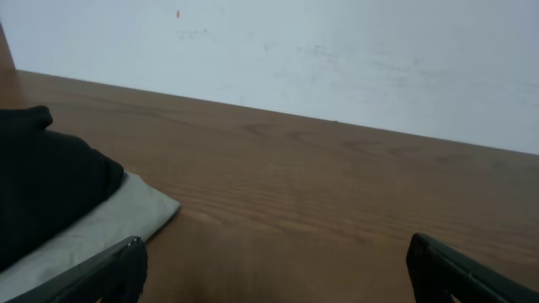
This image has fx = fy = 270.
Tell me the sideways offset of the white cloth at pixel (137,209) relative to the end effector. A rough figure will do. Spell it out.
Left by thirteen centimetres

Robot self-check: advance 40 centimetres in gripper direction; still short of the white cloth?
No

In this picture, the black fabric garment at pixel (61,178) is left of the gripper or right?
Left

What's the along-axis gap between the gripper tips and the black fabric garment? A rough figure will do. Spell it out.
Twelve centimetres

